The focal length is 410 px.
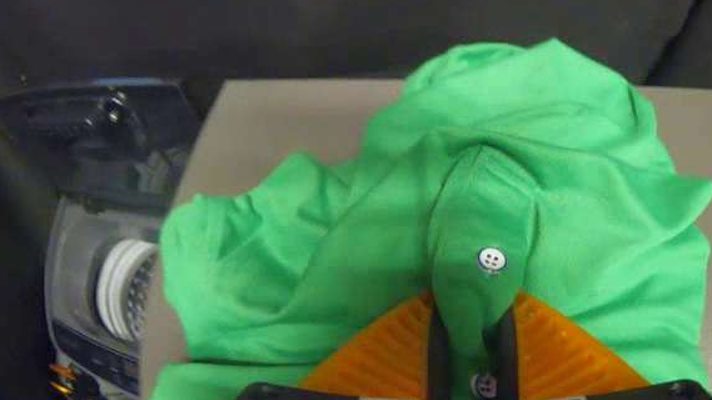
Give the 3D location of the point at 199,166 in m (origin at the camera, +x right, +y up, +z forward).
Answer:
(-0.111, 0.021, 0.273)

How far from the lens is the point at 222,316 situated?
0.182 m

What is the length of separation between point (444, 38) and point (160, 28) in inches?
23.08

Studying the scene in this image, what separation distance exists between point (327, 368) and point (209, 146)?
0.718 feet

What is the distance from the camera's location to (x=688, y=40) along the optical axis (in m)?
0.605

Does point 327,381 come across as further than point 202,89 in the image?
No

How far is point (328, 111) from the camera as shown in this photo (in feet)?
0.919

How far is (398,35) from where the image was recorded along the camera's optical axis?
72.2cm

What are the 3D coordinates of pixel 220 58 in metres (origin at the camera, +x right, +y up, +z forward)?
(-0.299, 0.314, 0.779)

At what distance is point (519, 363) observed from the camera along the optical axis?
0.098m

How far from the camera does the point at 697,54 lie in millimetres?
597

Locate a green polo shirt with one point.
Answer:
[543,165]

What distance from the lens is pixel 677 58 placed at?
0.664m

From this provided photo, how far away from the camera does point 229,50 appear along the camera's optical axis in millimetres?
763

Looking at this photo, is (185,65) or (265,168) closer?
(265,168)

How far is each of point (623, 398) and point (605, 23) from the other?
87.5 centimetres

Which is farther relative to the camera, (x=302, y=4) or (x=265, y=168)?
(x=302, y=4)

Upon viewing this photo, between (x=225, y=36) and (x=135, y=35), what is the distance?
21.7 centimetres

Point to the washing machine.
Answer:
[99,268]
